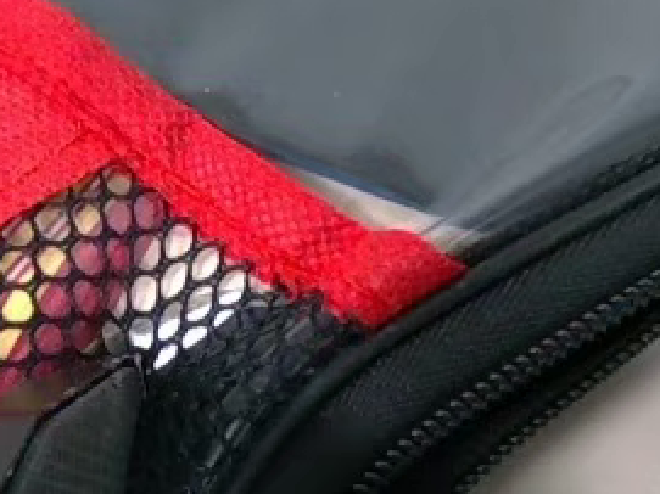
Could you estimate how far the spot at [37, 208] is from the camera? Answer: 11.0 centimetres.
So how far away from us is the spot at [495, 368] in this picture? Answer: 9.7 centimetres.
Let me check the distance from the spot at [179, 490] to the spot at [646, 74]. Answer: 6.7 centimetres.
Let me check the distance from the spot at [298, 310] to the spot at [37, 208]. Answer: 3.3 centimetres.
